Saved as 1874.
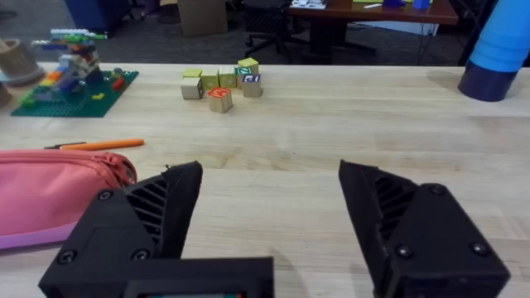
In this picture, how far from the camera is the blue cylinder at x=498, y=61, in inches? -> Roughly 18.9 inches.
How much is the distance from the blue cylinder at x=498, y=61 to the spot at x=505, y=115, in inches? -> Roughly 3.5 inches.
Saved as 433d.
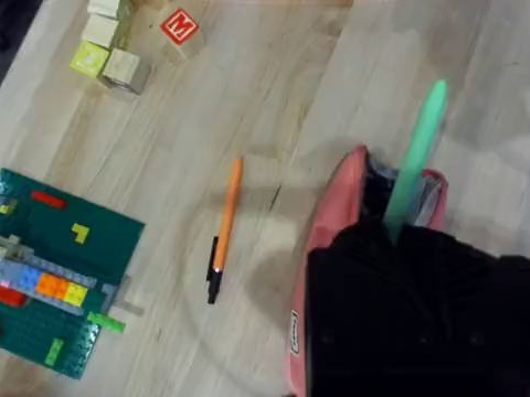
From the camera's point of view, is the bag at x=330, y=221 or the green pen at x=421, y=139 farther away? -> The bag.
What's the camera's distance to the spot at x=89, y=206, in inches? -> Roughly 16.6 inches.
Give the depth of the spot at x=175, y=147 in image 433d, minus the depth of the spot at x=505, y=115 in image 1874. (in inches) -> -2.6 inches.
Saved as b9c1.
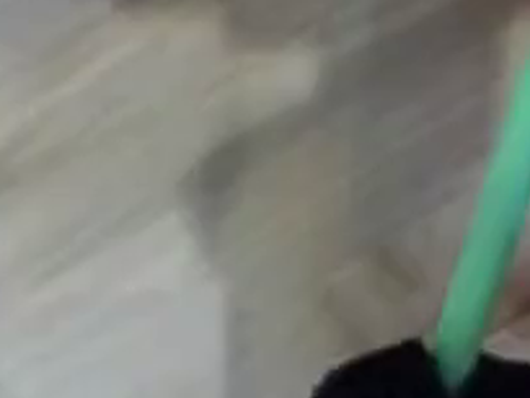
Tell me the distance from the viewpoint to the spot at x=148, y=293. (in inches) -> Roughly 13.0 inches.
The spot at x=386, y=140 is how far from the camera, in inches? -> Roughly 12.7 inches.
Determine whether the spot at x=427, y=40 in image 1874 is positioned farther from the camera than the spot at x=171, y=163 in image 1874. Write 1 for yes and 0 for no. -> 1
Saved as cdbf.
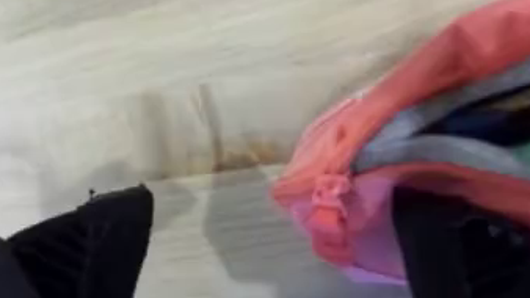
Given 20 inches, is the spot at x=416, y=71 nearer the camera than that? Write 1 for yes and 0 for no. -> 1
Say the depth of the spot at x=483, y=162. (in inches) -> Roughly 7.8 inches.
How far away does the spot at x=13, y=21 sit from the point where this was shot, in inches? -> Roughly 13.2 inches.
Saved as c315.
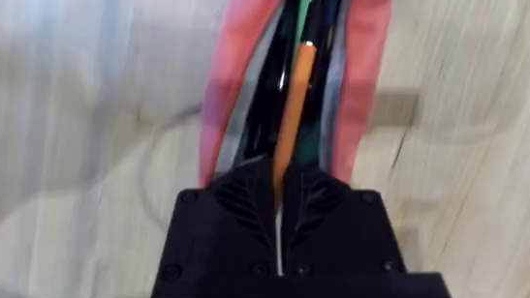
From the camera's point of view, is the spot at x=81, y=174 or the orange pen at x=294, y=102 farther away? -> The spot at x=81, y=174.
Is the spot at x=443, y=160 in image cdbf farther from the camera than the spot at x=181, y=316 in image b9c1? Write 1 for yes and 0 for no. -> 0
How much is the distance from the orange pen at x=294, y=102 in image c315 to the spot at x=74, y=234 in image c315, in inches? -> Roughly 9.7 inches.
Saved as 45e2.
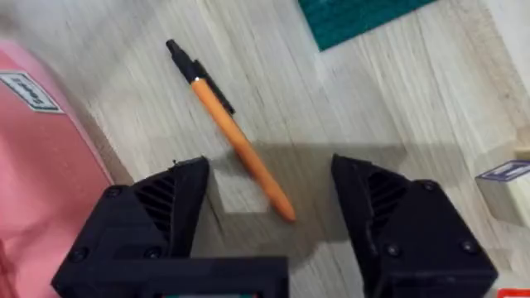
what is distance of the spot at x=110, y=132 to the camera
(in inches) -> Roughly 8.4 inches.
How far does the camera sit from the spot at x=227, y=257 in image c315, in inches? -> Roughly 3.6 inches.
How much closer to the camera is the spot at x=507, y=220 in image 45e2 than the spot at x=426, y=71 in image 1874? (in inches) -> 16.5 inches.
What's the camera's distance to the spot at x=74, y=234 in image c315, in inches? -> Roughly 12.4 inches.
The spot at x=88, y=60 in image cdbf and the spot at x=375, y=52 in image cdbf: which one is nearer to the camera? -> The spot at x=375, y=52 in image cdbf.
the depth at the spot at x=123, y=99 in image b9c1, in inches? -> Roughly 12.7 inches.
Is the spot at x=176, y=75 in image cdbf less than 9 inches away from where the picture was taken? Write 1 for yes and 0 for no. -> 0
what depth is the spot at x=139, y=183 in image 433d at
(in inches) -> Roughly 16.6 inches.
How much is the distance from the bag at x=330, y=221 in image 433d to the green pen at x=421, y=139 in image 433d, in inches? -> Roughly 6.5 inches.
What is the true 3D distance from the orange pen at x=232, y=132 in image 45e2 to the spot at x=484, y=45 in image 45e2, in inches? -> Roughly 7.2 inches.
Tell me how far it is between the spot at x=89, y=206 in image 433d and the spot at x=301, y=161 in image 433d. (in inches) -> Roughly 8.6 inches.
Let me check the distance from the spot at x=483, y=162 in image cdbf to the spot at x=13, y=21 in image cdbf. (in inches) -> Roughly 10.7 inches.
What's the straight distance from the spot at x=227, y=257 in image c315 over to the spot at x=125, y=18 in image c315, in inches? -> Roughly 9.6 inches.
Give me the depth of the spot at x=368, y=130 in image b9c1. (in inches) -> Roughly 12.7 inches.
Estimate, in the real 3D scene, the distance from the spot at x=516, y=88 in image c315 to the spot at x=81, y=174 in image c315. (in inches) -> Roughly 14.1 inches.
